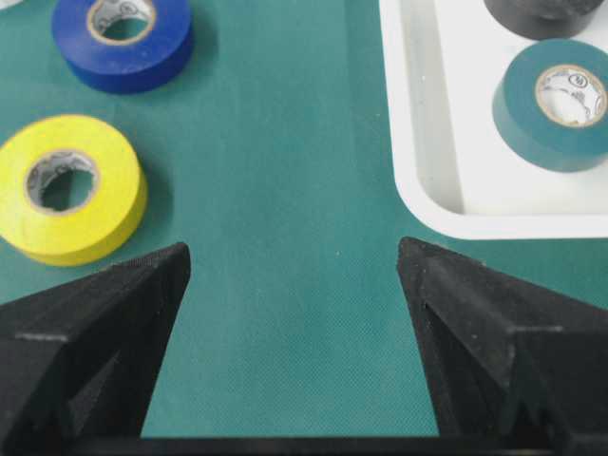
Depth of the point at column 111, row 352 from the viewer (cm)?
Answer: 10.8
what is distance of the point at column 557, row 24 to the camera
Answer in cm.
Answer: 33.8
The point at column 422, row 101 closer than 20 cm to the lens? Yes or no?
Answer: No.
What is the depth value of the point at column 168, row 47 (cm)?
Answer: 32.8
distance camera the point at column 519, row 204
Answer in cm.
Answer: 31.6
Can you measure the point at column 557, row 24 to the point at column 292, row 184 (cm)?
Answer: 17.2
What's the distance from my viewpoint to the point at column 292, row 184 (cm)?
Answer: 32.0
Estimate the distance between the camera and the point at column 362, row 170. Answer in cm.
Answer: 32.3
